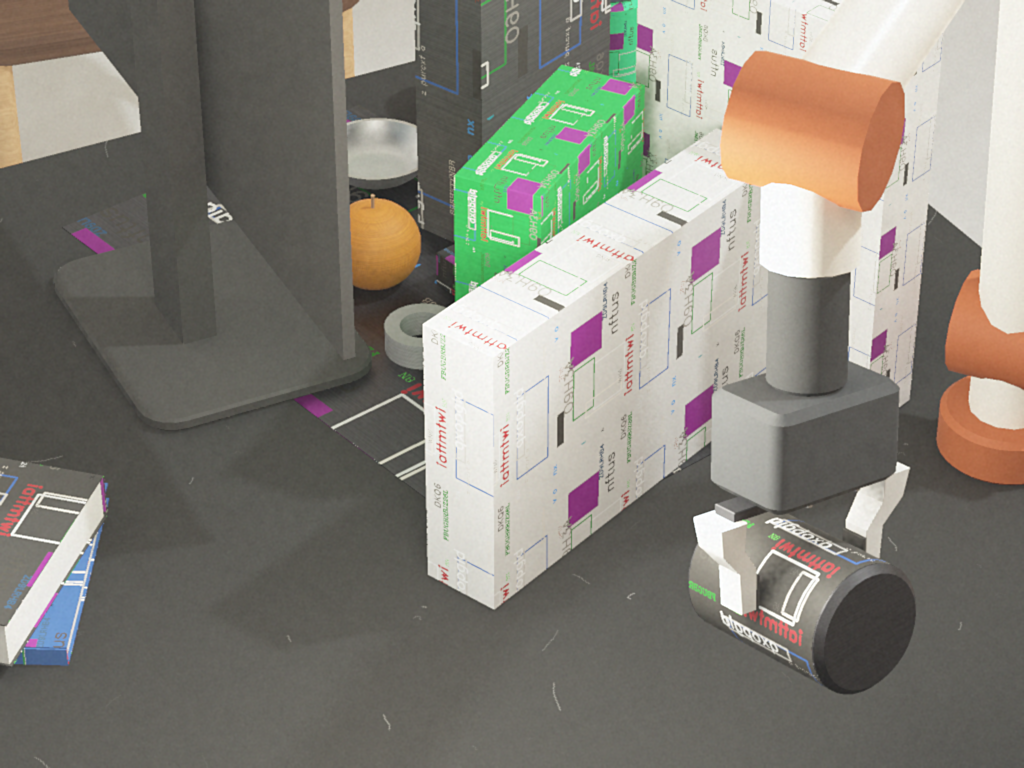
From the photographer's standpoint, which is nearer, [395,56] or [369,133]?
[369,133]

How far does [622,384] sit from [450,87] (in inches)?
13.53

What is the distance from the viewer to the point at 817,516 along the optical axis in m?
1.947

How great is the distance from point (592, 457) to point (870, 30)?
44.4 centimetres

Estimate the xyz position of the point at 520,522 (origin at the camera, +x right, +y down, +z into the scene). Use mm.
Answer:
(5, 85, 1853)

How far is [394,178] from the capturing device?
88.34 inches

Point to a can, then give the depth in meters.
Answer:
(814, 604), 1.572 meters

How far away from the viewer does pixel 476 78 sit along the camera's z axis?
2.114 metres

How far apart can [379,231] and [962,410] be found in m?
0.433

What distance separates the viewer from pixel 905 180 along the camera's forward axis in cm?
192.3

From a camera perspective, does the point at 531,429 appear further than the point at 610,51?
No

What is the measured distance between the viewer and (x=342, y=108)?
1.761 metres

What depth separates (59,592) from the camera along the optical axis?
1863 mm

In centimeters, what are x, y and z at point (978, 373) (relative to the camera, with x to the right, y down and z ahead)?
(30.2, -0.7, 194.9)

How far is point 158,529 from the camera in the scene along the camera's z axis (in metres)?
1.936

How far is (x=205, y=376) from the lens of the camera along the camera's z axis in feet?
6.745

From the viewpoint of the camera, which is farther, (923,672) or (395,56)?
(395,56)

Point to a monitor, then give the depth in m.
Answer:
[276,176], 1.888 m

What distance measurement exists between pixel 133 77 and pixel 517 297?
0.447 m
